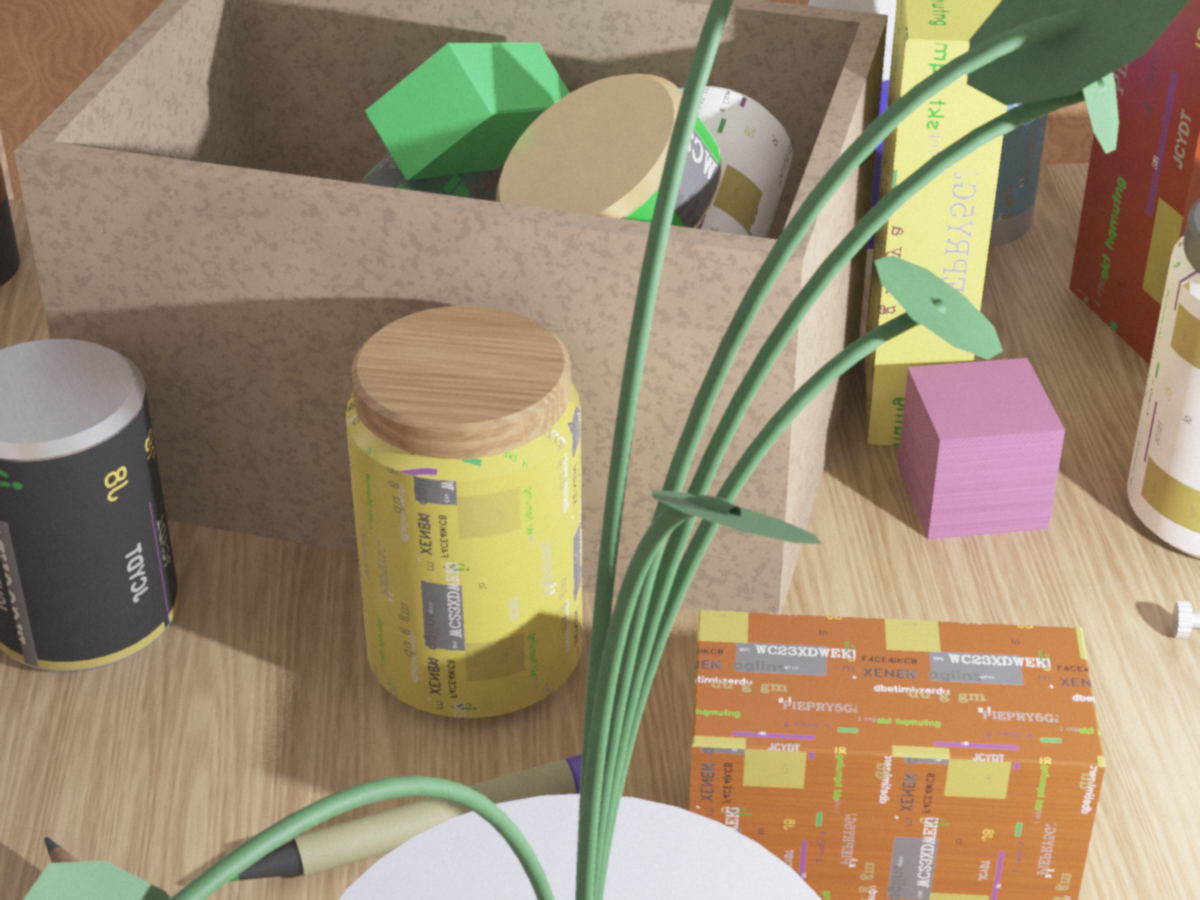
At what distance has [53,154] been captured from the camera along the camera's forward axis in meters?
0.781

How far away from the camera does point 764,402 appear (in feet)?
2.503

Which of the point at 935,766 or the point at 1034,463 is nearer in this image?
the point at 935,766

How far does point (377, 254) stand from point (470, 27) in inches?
7.53

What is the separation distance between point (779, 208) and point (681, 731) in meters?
0.268

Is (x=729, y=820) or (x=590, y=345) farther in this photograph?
(x=590, y=345)

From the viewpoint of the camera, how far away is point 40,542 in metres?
0.760

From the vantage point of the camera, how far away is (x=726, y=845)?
1.843ft

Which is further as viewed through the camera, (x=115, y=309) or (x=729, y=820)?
(x=115, y=309)

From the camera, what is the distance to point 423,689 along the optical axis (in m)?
0.772

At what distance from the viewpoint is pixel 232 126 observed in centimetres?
95.4

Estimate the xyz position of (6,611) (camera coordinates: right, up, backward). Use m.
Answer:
(-0.224, -0.061, -0.787)

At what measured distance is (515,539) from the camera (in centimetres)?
73.0

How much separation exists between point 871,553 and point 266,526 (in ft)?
0.822

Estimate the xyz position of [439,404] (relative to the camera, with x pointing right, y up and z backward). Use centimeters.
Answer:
(-5.5, 1.5, -70.9)

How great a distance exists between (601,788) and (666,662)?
13.22 inches

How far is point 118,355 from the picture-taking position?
30.76 inches
